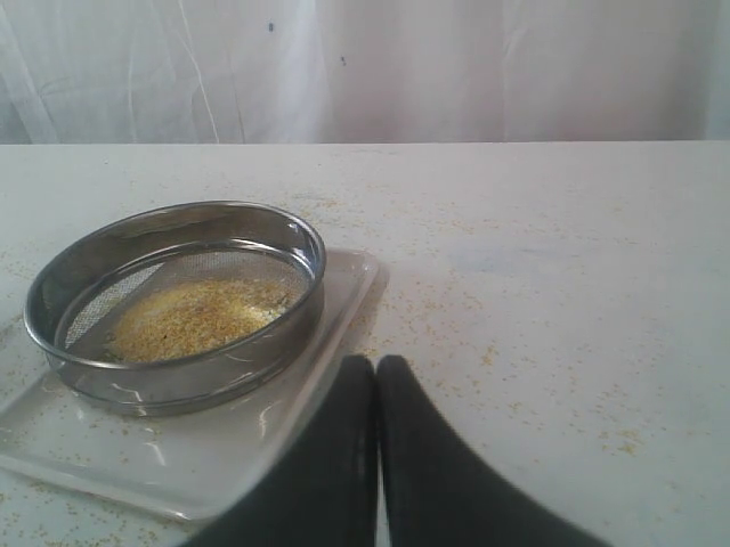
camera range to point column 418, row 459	7.7 centimetres
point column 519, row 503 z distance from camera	6.5 centimetres
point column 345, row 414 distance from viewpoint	9.1 centimetres
